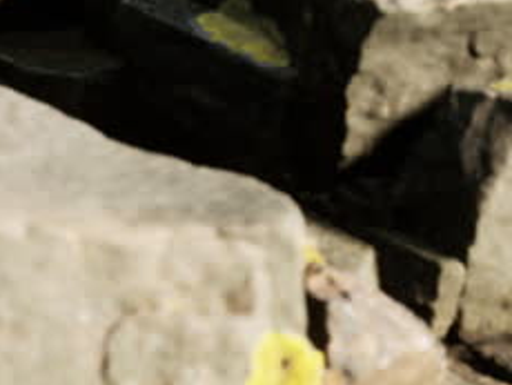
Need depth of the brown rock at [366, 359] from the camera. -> 100 cm
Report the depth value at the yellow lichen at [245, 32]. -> 113 cm
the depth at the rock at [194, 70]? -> 113 cm
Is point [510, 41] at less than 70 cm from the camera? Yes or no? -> no
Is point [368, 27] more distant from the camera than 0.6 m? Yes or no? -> yes
